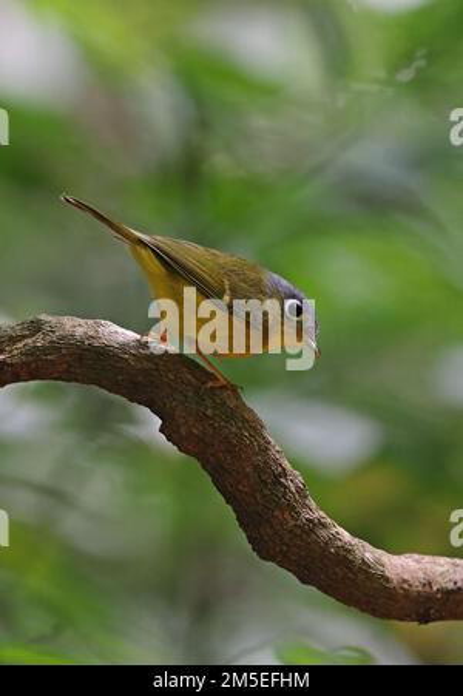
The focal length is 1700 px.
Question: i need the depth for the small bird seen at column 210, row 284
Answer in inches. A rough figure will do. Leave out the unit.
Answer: 25

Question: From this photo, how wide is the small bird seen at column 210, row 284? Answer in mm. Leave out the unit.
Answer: 35

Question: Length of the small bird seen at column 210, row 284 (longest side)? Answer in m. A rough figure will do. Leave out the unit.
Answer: 0.11

